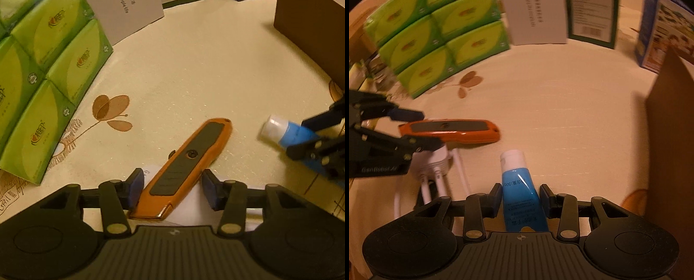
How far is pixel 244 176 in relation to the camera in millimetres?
195

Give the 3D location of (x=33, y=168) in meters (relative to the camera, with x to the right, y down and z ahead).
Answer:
(-0.191, 0.042, 0.218)

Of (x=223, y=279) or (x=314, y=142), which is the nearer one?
(x=223, y=279)

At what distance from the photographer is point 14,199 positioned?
23.0 cm

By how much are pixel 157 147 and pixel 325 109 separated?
236mm

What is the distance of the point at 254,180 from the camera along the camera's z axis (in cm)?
19.1

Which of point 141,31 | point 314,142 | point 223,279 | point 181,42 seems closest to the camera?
point 223,279

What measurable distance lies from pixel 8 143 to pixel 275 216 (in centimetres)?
26.3

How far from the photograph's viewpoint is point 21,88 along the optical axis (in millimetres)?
175

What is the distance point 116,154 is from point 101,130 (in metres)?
0.044

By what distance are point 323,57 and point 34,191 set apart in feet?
1.611

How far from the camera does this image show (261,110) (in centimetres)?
22.4

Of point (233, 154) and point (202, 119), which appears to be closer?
point (233, 154)

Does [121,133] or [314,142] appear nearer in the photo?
[314,142]

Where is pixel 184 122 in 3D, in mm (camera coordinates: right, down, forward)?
(14, -20, 235)

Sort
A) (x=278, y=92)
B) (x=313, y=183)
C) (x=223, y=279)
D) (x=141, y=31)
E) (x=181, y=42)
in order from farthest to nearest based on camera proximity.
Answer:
1. (x=141, y=31)
2. (x=181, y=42)
3. (x=278, y=92)
4. (x=313, y=183)
5. (x=223, y=279)

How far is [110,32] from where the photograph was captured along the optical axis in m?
0.309

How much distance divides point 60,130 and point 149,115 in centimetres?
13.8

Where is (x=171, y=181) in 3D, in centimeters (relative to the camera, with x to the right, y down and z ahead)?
(-0.1, 3.2, 14.4)

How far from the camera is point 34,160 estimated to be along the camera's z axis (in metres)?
0.217

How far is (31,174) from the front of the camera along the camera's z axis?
215 millimetres

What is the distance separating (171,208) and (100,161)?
137mm

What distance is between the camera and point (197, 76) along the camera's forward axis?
26.4 cm
